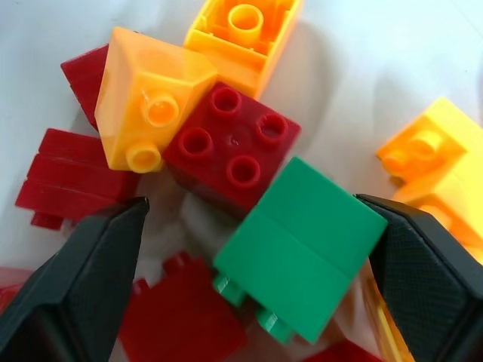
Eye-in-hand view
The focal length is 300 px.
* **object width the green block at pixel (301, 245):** 0.033 m.
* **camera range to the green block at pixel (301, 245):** 0.081 m.
